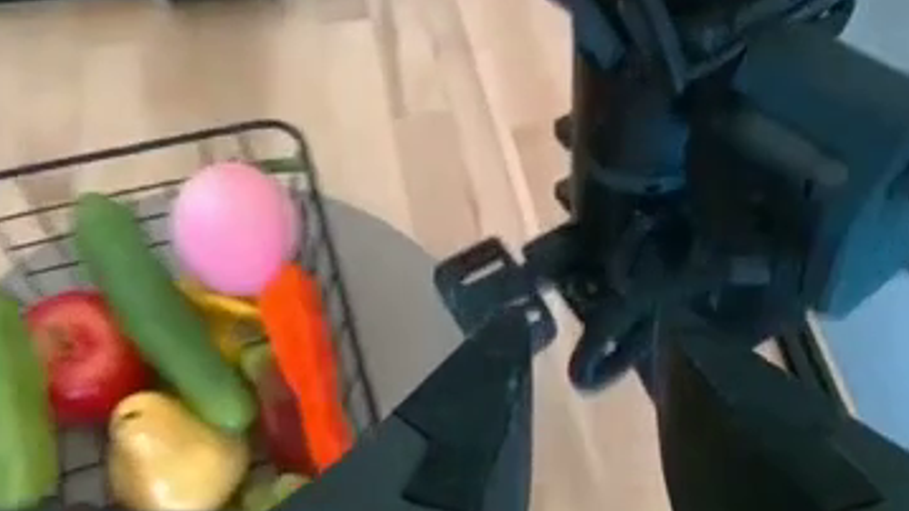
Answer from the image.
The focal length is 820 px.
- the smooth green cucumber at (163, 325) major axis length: 16 cm.
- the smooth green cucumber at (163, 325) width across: 4 cm.
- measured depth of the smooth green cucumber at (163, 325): 46 cm.
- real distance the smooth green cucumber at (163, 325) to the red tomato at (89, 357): 5 cm.
